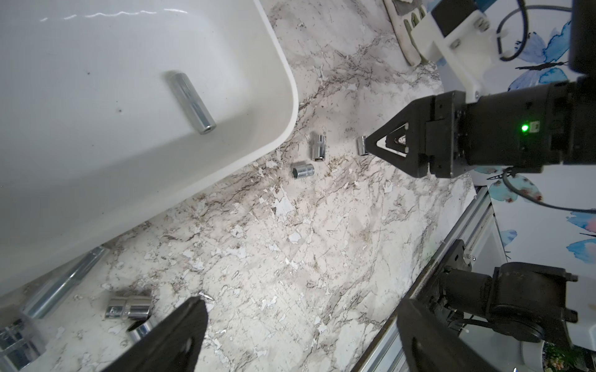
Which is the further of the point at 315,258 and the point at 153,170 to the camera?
the point at 315,258

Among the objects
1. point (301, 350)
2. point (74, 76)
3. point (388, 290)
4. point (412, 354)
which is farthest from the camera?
point (388, 290)

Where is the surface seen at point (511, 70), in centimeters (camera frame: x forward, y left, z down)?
(43.1, -43.6, -23.2)

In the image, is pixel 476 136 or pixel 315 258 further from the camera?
pixel 315 258

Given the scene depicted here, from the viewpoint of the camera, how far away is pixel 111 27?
16.6 cm

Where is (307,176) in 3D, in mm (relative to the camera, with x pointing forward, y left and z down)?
(256, -9, -15)

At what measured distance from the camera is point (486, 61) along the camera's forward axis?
172 mm

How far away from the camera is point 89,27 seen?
0.160 meters

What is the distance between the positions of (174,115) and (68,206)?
98 millimetres

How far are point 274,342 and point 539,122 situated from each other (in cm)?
27.1

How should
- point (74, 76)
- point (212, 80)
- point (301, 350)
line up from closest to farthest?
point (74, 76), point (212, 80), point (301, 350)

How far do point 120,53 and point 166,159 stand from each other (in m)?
0.086

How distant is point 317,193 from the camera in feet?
0.872

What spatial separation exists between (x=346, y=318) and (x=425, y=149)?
0.710 ft

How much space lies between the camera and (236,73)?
220 millimetres

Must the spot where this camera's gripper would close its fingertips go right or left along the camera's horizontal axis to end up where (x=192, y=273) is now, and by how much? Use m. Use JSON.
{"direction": "left", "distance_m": 0.096}

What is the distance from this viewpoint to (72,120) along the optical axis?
15.2 cm

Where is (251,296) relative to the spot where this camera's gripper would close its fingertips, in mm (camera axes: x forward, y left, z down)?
(115, 49, 51)

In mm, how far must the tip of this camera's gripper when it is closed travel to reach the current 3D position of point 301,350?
182

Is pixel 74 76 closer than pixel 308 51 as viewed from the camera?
Yes

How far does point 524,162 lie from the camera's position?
0.133m

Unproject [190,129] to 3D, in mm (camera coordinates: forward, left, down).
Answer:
(192, 102, -52)

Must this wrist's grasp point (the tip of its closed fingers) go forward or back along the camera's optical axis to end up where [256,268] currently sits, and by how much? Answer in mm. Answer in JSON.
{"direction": "forward", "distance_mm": 121}

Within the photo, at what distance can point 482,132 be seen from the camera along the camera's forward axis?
0.152 m

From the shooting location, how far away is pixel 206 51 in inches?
8.07

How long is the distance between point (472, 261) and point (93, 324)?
2.012 ft

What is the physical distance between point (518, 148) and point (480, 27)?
101 mm
